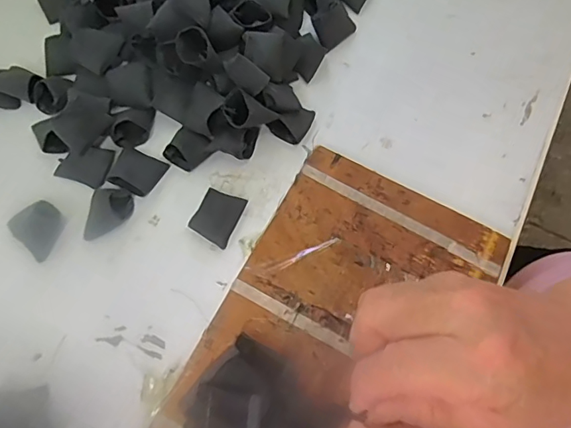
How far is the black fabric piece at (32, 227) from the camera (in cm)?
39.2
